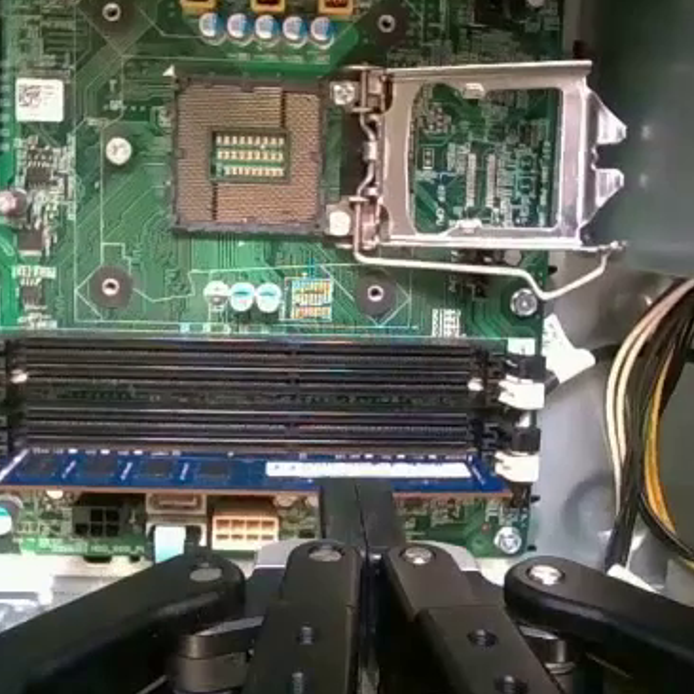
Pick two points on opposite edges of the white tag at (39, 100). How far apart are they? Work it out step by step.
True size ≈ 1.3 cm
Endpoints: (16, 100), (63, 100)
Apparent size = 63 - 16 = 47 px
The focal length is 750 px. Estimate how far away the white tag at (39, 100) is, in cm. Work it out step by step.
Depth = focal length * true size / apparent size = 750 * 1.3 / 47 = 20.7 cm
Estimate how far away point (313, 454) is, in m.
0.21
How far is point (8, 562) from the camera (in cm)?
23.3
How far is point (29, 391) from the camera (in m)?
0.21
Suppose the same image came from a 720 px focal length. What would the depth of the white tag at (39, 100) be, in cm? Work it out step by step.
Depth = focal length * true size / apparent size = 720 * 1.3 / 47 = 19.9 cm
